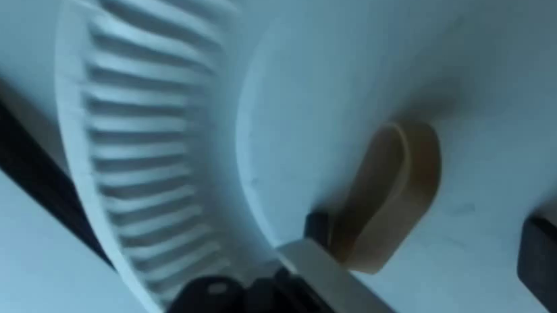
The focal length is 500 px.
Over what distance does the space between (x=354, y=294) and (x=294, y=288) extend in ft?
0.06

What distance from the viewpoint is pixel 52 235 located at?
0.570 feet

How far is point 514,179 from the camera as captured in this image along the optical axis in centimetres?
13.9

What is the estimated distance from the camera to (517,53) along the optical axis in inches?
4.74

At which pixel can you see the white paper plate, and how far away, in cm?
(148, 129), 14.0 cm

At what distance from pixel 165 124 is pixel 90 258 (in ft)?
0.21

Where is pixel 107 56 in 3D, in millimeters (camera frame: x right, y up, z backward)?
(-41, 24, -127)

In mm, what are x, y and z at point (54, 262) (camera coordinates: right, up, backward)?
(-77, -37, -181)

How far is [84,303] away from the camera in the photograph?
0.19 m

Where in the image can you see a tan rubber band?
[405,216]

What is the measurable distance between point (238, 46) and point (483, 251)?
0.10 metres

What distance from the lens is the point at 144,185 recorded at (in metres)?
0.15

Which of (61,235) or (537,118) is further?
(61,235)

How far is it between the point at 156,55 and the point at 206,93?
15 millimetres

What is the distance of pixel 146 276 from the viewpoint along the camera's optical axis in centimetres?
15.6

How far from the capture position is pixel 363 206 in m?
0.14

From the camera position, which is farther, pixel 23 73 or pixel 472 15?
pixel 23 73

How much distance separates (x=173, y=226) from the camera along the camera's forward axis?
0.15m

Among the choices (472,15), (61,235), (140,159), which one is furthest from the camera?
(61,235)
